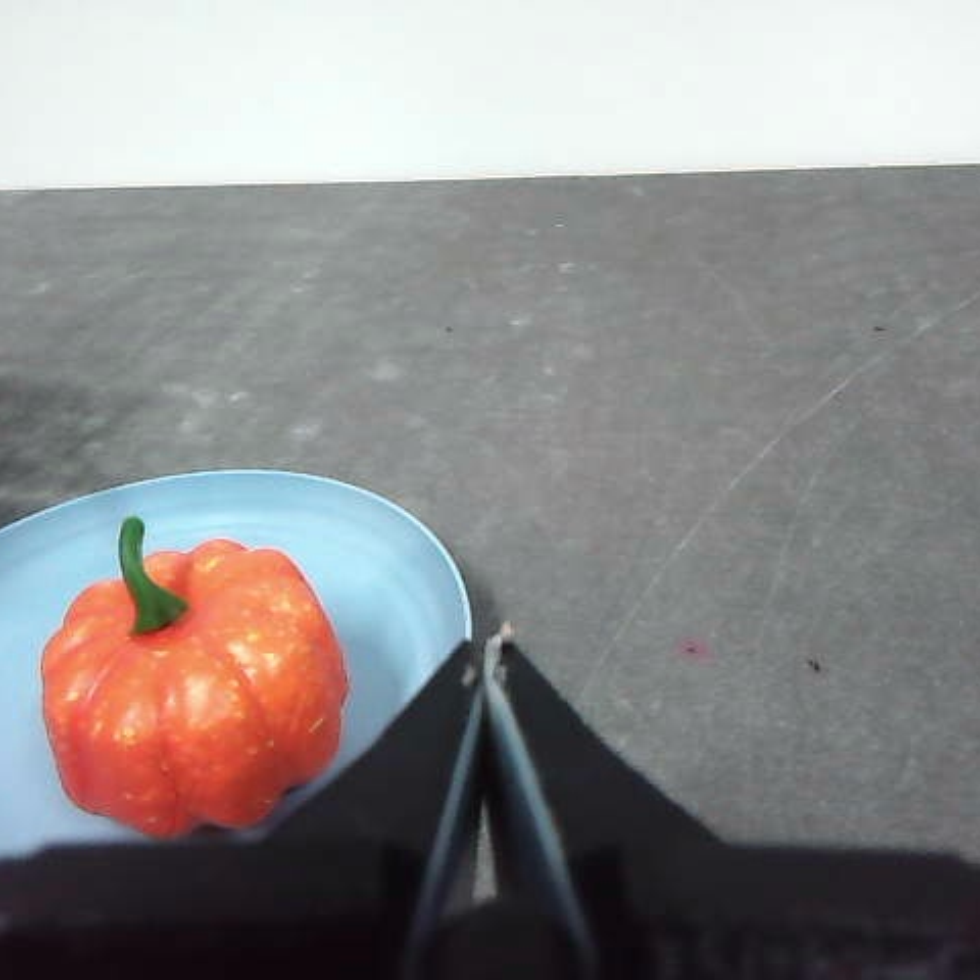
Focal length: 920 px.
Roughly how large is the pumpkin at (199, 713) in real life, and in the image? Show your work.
Real size ≈ 7.9 cm
Edge pixels: (162, 551), (226, 827)
Size in pixels = √((226 − 162)² + (827 − 551)²) = 283 px
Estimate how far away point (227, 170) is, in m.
0.781
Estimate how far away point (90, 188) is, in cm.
79.9
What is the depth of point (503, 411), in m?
0.427
